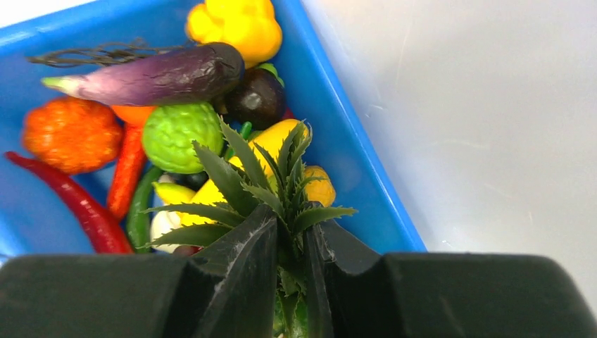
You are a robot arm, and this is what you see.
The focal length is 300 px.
Prompt: Please check if the eggplant at (183, 77)'s width goes beyond 9 centimetres. Answer in JSON.
Response: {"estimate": false}

Prompt: Let me know the length of the eggplant at (183, 77). Answer in centimetres. Answer in JSON.
Response: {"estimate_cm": 13.8}

